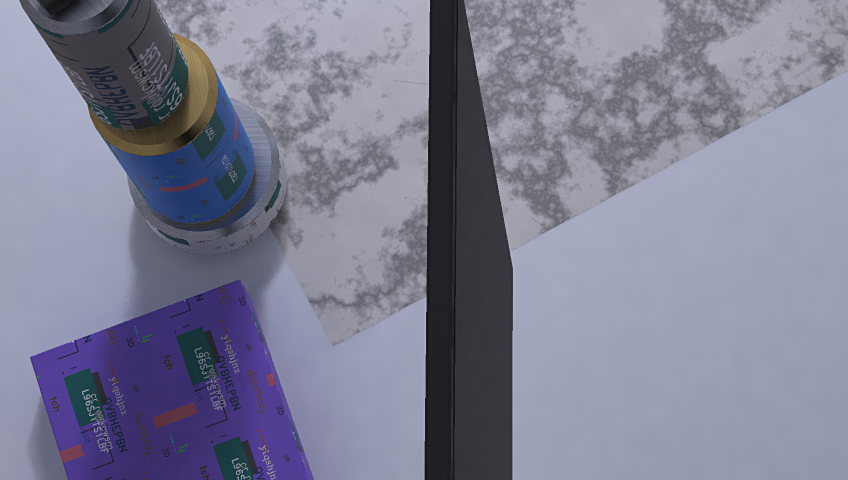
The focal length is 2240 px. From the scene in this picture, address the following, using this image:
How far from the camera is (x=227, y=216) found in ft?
3.982

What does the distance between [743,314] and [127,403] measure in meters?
0.334

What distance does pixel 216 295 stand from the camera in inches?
47.24

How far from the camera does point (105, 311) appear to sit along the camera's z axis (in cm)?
124.1

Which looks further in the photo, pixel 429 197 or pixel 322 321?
pixel 322 321

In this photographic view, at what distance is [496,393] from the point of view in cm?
91.8

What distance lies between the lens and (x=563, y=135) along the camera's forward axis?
1.247 metres

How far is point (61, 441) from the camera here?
1.184 metres

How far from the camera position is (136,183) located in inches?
45.93

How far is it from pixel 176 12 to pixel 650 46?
0.273 meters

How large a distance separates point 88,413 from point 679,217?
33.8 cm

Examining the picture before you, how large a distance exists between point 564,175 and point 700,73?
9.6cm

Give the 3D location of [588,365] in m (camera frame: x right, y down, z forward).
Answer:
(0.089, 0.068, 1.208)

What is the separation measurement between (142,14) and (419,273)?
0.286 m

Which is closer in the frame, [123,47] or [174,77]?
[123,47]

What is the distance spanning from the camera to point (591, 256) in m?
1.226

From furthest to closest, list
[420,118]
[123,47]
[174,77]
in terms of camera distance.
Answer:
1. [420,118]
2. [174,77]
3. [123,47]

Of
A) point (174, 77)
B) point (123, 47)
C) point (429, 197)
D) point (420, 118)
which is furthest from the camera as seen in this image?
point (420, 118)

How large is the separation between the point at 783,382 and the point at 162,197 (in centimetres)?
34.5

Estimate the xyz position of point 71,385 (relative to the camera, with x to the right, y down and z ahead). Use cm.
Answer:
(-18.8, 7.8, 119.3)

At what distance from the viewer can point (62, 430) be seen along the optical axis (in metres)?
1.186

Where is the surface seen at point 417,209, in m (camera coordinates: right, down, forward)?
(-0.004, -0.017, 1.242)

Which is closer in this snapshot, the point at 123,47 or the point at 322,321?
the point at 123,47
